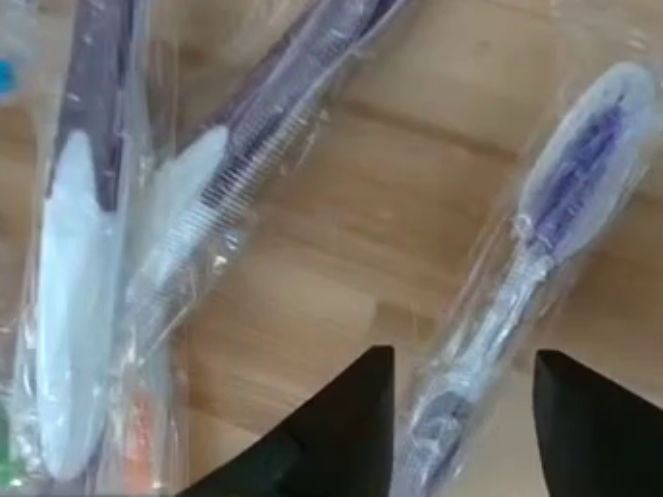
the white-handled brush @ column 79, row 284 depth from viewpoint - 10.8cm
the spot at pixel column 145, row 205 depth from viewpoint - 10.8cm
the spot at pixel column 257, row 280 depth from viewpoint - 13.0cm
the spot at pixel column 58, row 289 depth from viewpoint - 10.8cm
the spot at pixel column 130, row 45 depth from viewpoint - 10.5cm
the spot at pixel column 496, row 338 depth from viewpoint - 11.5cm
